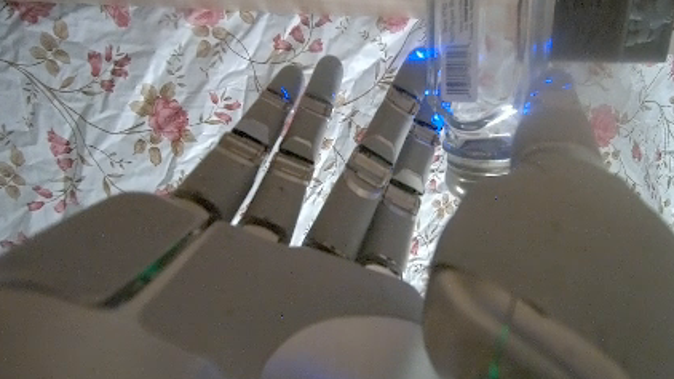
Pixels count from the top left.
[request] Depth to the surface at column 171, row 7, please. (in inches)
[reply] 19.6 inches
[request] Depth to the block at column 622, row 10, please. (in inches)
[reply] 7.9 inches
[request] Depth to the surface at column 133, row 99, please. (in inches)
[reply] 21.1 inches
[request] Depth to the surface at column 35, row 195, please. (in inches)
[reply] 22.1 inches
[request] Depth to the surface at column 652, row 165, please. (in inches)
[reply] 28.8 inches
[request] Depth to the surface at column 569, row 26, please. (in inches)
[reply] 9.2 inches
